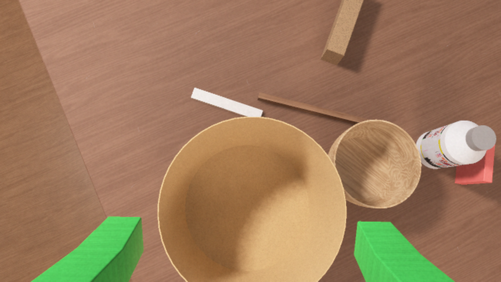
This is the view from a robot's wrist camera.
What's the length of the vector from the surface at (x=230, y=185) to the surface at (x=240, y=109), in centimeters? roughly 11.1 cm
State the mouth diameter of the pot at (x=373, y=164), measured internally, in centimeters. roughly 10.9 cm
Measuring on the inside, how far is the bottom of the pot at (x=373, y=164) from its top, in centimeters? roughly 7.5 cm
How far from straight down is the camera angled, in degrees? roughly 9 deg
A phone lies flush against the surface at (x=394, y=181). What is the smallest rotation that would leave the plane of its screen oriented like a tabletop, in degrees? roughly 76 deg
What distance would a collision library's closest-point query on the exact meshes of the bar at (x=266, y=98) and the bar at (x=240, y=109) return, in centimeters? roughly 1.4 cm
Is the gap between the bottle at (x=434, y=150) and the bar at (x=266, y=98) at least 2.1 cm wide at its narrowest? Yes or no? yes
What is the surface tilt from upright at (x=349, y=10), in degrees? roughly 90 deg
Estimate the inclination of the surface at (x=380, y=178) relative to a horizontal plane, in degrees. roughly 0 deg
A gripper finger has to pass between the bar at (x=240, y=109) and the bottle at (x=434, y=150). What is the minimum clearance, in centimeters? roughly 23.4 cm
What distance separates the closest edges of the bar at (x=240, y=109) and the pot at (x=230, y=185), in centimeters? roughly 3.7 cm
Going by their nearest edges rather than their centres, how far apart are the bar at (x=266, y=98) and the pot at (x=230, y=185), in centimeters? roughly 6.4 cm
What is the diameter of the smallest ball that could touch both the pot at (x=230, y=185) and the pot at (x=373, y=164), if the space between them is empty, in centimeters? roughly 1.7 cm
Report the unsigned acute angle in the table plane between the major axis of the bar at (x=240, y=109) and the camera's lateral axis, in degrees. roughly 18 deg
